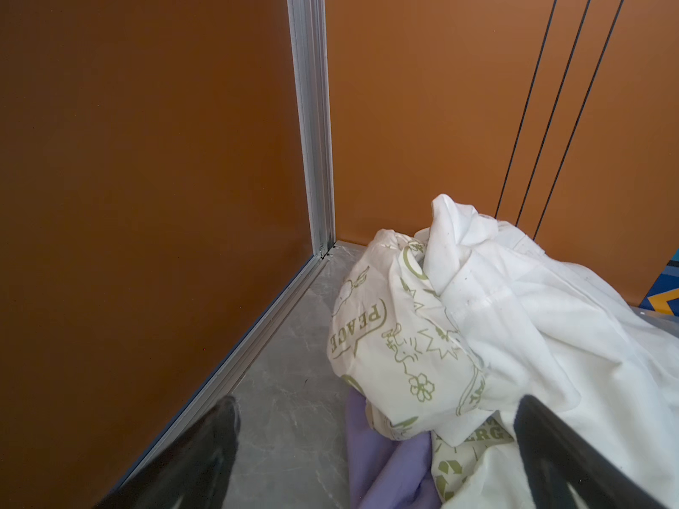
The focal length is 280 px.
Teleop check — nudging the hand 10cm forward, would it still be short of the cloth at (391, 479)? No.
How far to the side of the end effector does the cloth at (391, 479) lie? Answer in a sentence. In the left-right direction, the cloth at (391, 479) is displaced from the claw by 1.1cm right.
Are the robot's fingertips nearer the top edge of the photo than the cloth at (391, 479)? Yes.
